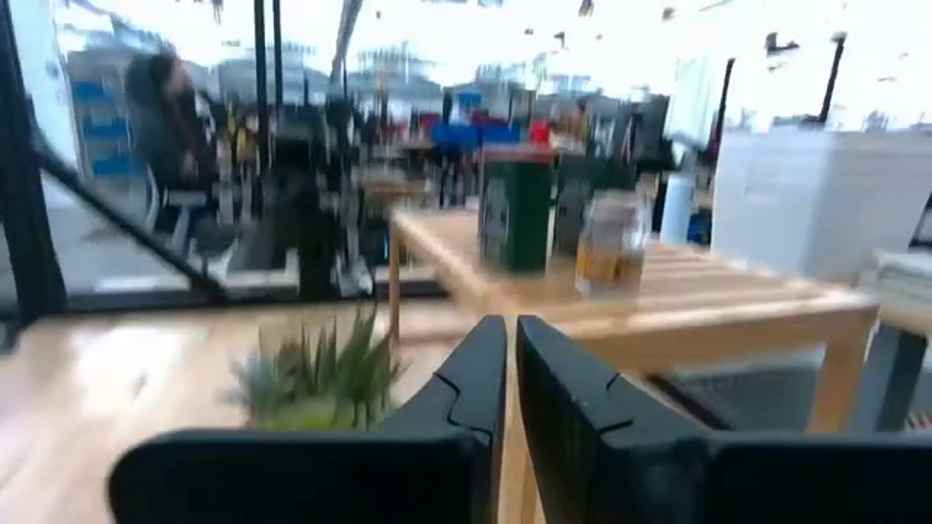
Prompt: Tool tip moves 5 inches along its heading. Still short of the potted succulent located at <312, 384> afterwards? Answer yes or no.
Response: yes

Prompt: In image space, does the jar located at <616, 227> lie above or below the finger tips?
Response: above

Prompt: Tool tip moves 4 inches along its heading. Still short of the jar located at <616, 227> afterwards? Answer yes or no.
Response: yes

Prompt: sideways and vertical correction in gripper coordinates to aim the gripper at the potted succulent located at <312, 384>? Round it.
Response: 12 centimeters left; 14 centimeters down

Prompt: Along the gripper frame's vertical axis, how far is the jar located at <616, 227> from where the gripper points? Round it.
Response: 3 centimeters down

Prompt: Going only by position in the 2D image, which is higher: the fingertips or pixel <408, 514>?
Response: the fingertips

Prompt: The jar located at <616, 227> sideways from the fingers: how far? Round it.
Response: 8 centimeters right

